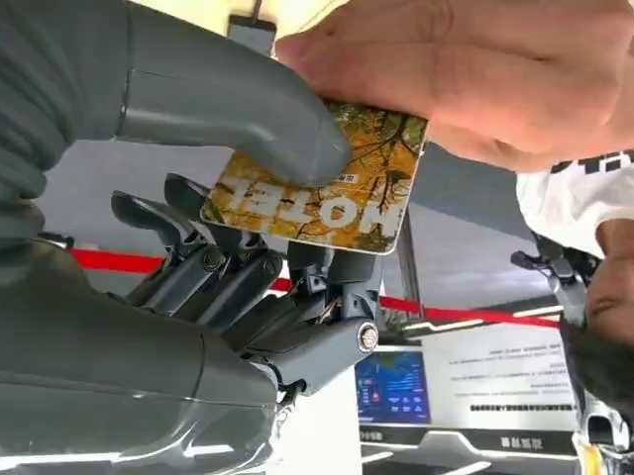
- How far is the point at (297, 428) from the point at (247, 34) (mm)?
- 3652 millimetres.
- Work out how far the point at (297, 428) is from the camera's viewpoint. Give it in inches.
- 143.0 inches.
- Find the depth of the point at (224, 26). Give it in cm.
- 49.6 centimetres.
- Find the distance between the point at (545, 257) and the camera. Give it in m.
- 1.609 metres.
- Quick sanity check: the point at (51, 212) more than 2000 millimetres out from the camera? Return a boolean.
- True
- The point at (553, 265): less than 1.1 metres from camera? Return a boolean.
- False
